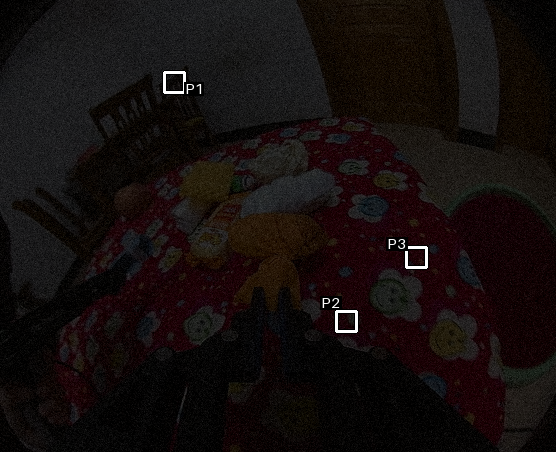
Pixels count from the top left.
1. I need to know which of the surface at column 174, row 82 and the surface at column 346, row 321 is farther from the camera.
The surface at column 174, row 82 sits farther back.
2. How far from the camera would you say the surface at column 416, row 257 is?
Close to 134 mm.
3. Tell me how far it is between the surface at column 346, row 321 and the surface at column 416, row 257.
71 mm
